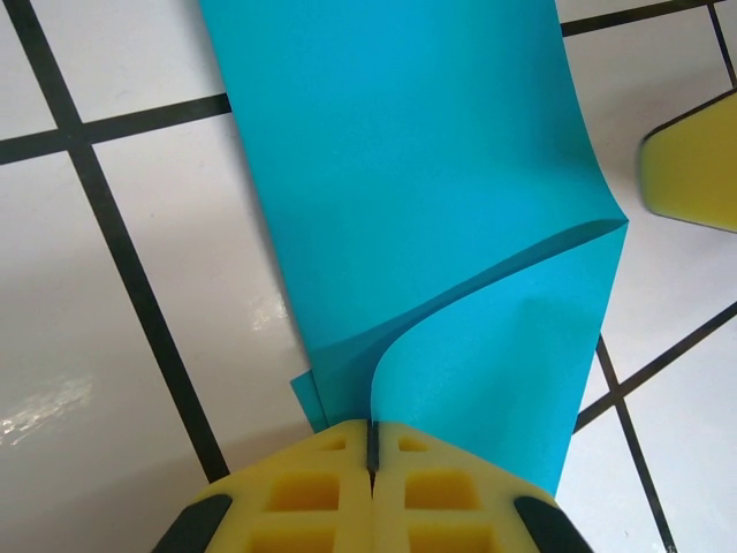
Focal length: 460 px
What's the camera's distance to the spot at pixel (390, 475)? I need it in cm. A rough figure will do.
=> Approximately 7 centimeters.
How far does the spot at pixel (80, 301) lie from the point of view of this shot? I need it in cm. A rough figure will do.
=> Approximately 8 centimeters.
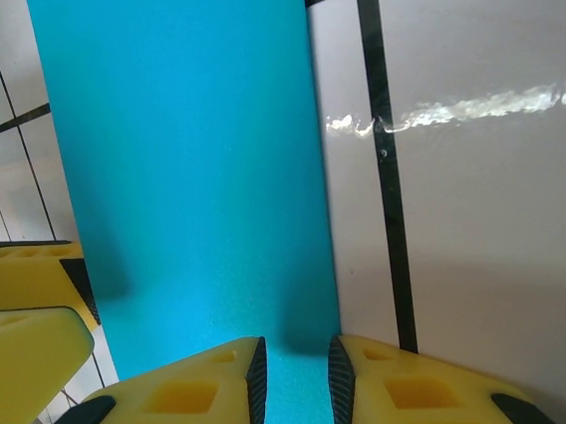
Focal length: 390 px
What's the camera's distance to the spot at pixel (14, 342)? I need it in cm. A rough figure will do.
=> Approximately 10 centimeters.
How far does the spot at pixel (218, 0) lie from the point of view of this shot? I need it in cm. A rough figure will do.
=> Approximately 8 centimeters.
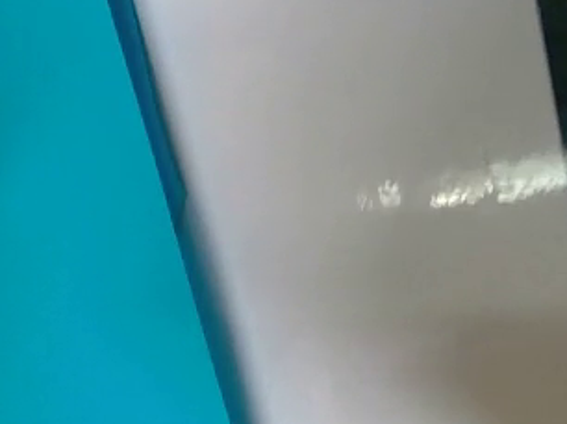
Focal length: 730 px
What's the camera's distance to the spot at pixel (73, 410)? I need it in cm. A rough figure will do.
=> Approximately 16 centimeters.
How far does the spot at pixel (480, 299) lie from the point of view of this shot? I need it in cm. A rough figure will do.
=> Approximately 10 centimeters.
